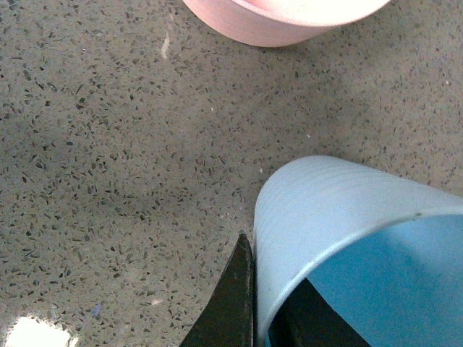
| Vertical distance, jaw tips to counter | 4.1 cm |
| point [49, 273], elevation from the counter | 0.0 cm |
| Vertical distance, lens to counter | 13.7 cm |
